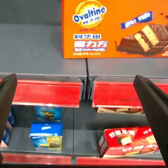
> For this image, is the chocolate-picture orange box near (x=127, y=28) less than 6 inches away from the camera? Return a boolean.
False
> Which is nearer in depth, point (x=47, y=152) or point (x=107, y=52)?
point (x=107, y=52)
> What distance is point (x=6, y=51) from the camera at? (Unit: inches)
10.0
